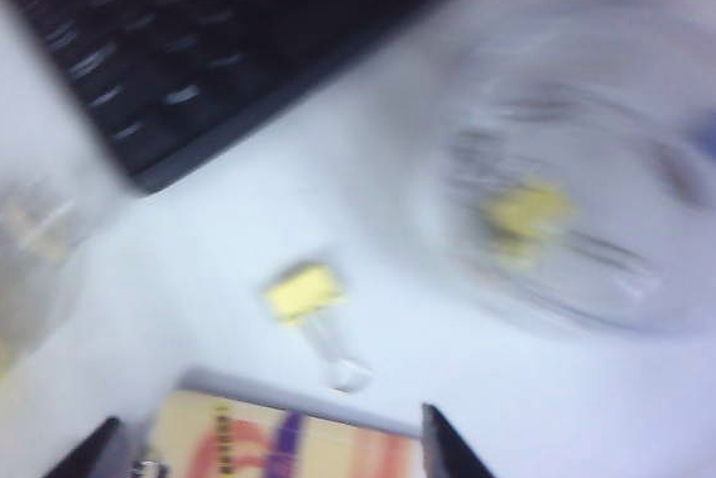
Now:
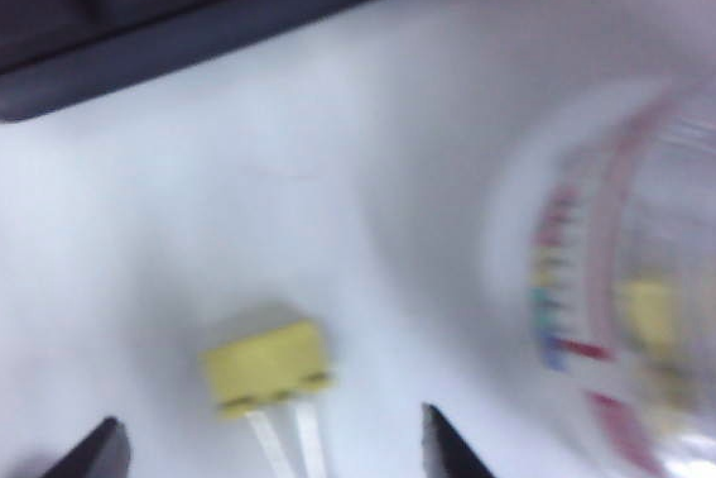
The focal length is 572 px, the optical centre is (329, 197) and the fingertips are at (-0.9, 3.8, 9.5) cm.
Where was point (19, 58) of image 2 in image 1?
[152, 159]
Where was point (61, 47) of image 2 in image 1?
[171, 149]
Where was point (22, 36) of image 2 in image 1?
[152, 148]
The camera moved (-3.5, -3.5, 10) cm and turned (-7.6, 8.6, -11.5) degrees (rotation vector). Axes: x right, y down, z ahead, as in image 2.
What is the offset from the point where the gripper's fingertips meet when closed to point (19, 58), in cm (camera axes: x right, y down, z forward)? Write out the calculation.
Same point in image 1: (152, 159)
Lens distortion: small
Without the rotation = (152, 159) rotated by (7.6, -8.6, 11.5) degrees = (68, 30)
Shift in x = 68 − 19 = 49 px
Pixels from centre = 68 − 329 = -261 px
Depth = (focal length × move right − pixels from centre × move ahead) ÷ shift = (572 × (-3.5) − (-261) × 10) ÷ 49 = (-2002 − (-2610)) ÷ 49 = 608 ÷ 49 = 12.4 cm
Right of the camera = (x − centre x) × depth ÷ focal length = (19 − 329) × 12.4 ÷ 572 = -6.7 cm
Down from the camera = (y − centre y) × depth ÷ focal length = (58 − 197) × 12.4 ÷ 572 = -3.0 cm
Offset = (right, down, depth) − fingertips = (-6.7, -3.0, 12.4) − (-0.9, 3.8, 9.5) = (-5.8, -6.8, 2.9) cm
If I closed now, would that point be between the fingertips? no
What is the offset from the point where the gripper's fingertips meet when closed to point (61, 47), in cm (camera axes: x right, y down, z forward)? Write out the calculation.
Same point in image 1: (171, 149)
Lens distortion: small
Without the rotation = (171, 149) rotated by (7.6, -8.6, 11.5) degrees = (91, 24)
Shift in x = 91 − 61 = 30 px
Pixels from centre = 91 − 329 = -238 px
Depth = (focal length × move right − pixels from centre × move ahead) ÷ shift = (572 × (-3.5) − (-238) × 10) ÷ 30 = (-2002 − (-2380)) ÷ 30 = 378 ÷ 30 = 12.6 cm
Right of the camera = (x − centre x) × depth ÷ focal length = (61 − 329) × 12.6 ÷ 572 = -5.9 cm
Down from the camera = (y − centre y) × depth ÷ focal length = (47 − 197) × 12.6 ÷ 572 = -3.3 cm
Offset = (right, down, depth) − fingertips = (-5.9, -3.3, 12.6) − (-0.9, 3.8, 9.5) = (-5.0, -7.1, 3.1) cm
If I closed now, would that point be between the fingertips? no
